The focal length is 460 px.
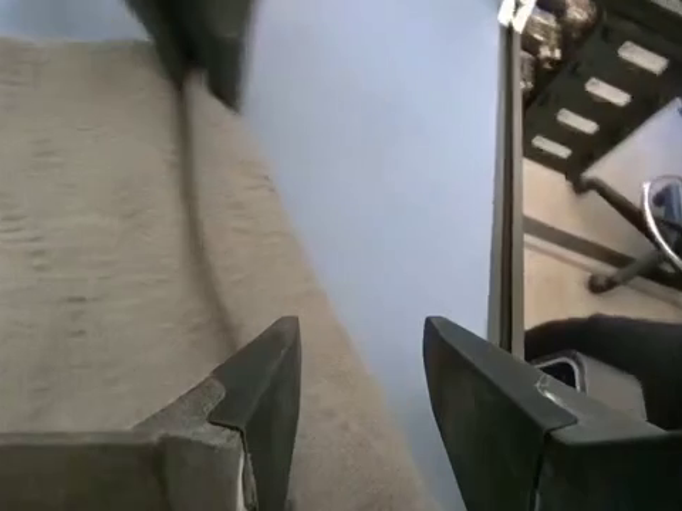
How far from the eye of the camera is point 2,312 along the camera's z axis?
13.8 centimetres

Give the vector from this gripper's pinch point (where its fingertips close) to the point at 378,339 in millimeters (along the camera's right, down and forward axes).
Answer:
(11, 15, 83)

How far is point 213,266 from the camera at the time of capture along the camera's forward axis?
0.169m

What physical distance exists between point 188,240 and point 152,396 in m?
0.059

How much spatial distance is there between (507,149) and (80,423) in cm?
27.4

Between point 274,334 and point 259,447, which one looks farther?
point 274,334

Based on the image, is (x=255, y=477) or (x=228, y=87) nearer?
(x=255, y=477)

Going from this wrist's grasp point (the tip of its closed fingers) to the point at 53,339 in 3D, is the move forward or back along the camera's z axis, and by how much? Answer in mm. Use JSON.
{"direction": "forward", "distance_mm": 31}

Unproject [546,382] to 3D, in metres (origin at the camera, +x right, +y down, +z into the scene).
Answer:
(0.032, 0.020, 0.074)

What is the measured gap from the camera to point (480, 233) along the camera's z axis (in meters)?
0.247

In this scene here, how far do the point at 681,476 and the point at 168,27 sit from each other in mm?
216

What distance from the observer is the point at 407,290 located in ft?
0.694

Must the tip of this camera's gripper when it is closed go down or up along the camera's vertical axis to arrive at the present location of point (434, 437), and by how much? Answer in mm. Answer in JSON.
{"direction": "down", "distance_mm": 51}

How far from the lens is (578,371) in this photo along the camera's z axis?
0.152 meters

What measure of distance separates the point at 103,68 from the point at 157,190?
6.5cm

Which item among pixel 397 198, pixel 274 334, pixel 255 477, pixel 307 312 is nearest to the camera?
pixel 255 477

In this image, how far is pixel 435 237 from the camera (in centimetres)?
23.5

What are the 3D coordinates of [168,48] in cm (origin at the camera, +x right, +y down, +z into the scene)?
(-7.5, -9.0, 19.6)

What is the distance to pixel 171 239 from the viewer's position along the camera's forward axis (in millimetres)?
171

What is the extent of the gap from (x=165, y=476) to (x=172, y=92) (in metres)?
0.198

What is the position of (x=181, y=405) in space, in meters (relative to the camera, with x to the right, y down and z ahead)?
(-0.023, 0.021, 0.064)

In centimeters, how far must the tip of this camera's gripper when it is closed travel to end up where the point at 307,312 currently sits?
6.8

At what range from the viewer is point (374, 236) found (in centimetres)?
22.3

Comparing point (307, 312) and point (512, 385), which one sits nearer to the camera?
point (512, 385)

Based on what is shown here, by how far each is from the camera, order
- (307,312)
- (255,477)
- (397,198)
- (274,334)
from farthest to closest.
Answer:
(397,198) > (307,312) > (274,334) > (255,477)

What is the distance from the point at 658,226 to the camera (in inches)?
55.21

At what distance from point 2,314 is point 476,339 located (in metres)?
0.141
